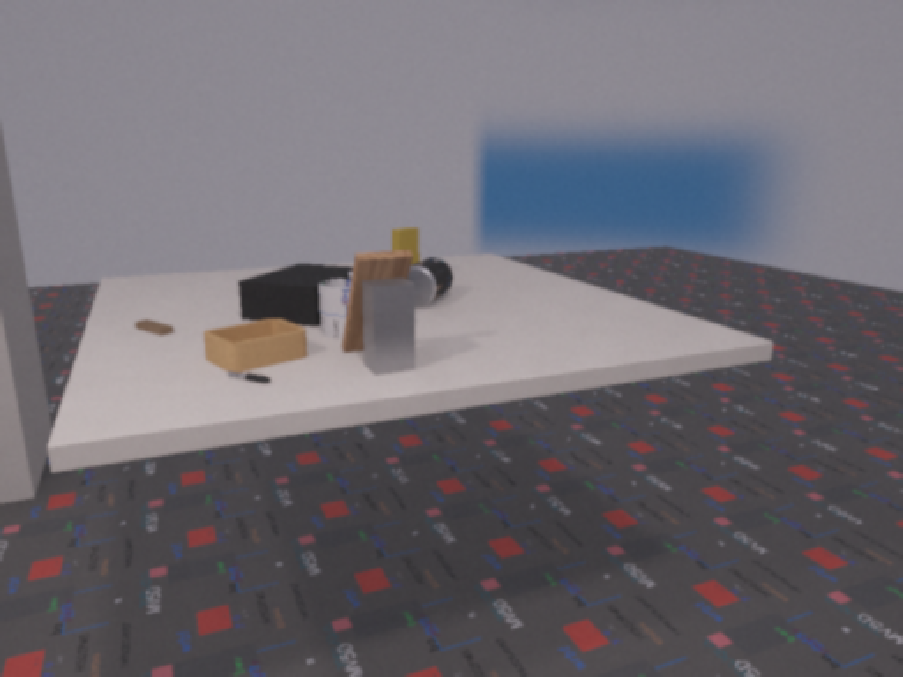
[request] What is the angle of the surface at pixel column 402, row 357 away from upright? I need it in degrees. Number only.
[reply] 0
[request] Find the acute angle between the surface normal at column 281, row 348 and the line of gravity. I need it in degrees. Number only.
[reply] 90
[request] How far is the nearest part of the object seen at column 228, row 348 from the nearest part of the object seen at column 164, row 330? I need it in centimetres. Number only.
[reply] 14.8
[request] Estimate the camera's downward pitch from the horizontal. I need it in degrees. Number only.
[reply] 16
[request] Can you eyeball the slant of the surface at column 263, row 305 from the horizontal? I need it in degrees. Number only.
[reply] 90
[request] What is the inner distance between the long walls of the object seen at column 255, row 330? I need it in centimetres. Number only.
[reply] 7.4
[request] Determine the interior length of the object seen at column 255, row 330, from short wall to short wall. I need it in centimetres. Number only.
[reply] 9.8
